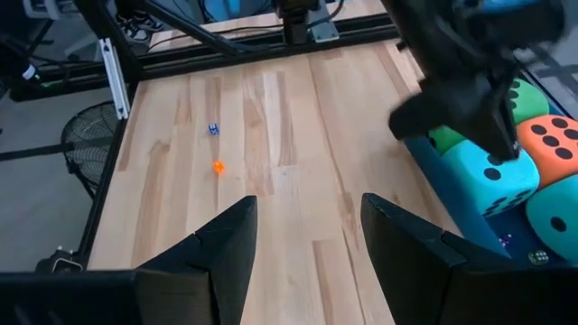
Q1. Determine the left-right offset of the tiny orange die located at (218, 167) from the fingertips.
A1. 12.5 cm to the left

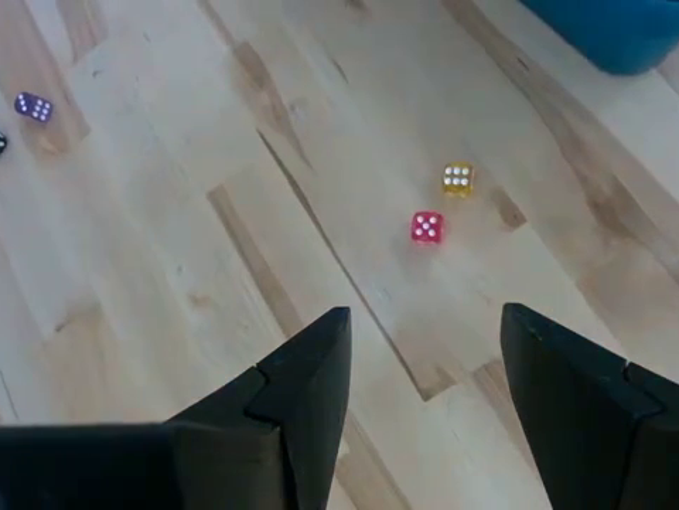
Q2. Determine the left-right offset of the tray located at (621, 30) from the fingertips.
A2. 7.9 cm to the right

